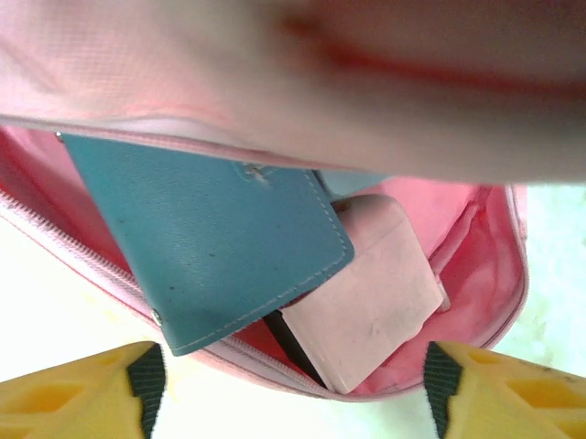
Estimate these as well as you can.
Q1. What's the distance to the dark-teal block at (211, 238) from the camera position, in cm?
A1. about 12.0 centimetres

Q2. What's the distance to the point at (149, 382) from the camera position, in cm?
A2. about 8.6 centimetres

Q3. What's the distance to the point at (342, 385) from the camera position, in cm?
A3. about 15.3 centimetres

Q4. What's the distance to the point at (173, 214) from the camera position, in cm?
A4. about 12.0 centimetres

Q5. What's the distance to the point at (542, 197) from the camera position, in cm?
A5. about 33.9 centimetres

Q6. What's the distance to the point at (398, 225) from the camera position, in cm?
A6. about 17.0 centimetres

